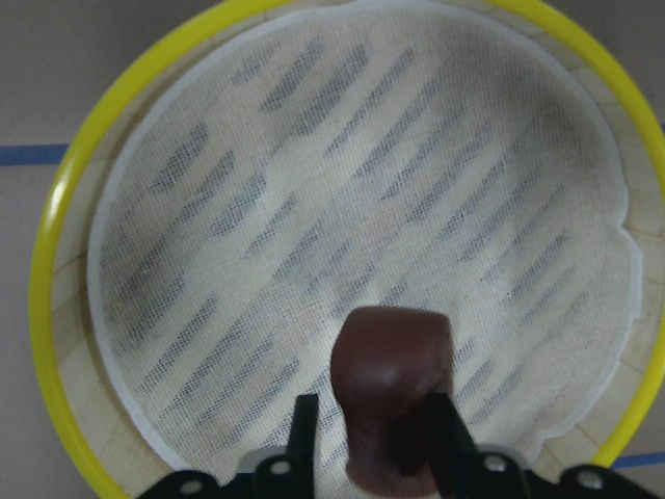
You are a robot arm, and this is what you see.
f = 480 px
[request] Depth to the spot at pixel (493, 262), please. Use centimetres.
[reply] Around 19.8 cm.
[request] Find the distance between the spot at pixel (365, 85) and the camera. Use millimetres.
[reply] Somewhere near 175 mm.
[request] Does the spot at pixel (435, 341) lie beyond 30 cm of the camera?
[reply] No
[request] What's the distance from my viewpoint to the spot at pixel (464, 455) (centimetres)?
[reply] I'd estimate 11.8 cm.
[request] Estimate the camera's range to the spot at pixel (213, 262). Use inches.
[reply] 7.2 in.
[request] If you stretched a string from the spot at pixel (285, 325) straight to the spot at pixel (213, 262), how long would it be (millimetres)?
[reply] Approximately 38 mm.
